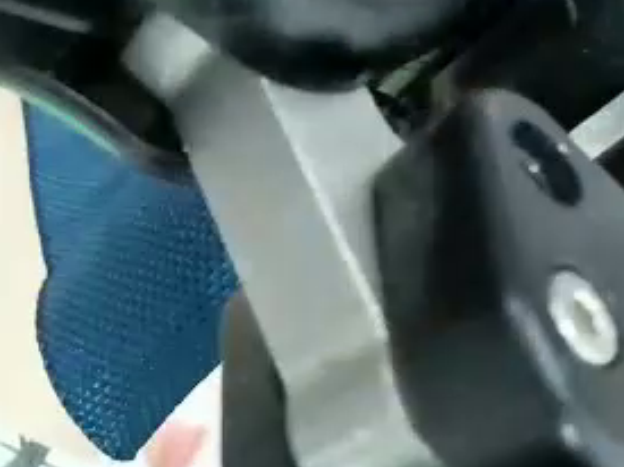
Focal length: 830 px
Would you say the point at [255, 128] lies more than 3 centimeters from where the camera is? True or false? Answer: True
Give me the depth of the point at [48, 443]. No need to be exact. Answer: Depth: 34 centimeters.
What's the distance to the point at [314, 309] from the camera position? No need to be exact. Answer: Roughly 6 centimeters.
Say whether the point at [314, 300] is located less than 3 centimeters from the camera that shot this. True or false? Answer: False
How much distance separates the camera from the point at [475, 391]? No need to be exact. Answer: Its depth is about 5 centimeters.
